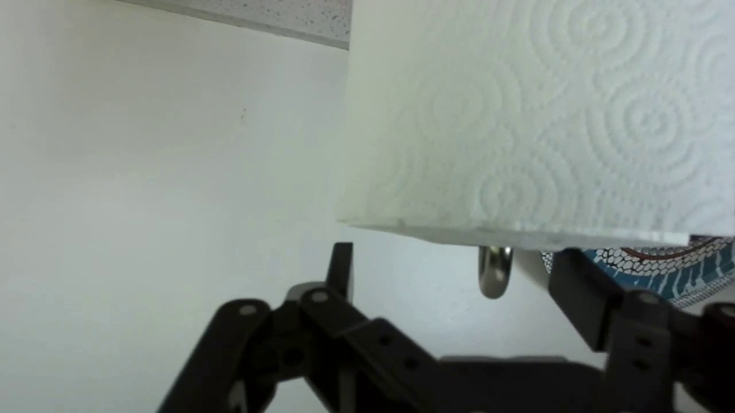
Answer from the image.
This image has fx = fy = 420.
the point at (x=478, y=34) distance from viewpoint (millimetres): 113
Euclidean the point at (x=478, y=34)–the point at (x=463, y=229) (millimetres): 53
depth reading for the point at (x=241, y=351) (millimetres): 93
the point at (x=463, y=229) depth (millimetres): 119
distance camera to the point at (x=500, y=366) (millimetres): 93
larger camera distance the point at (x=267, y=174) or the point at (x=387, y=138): point at (x=267, y=174)
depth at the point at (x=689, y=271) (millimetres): 544
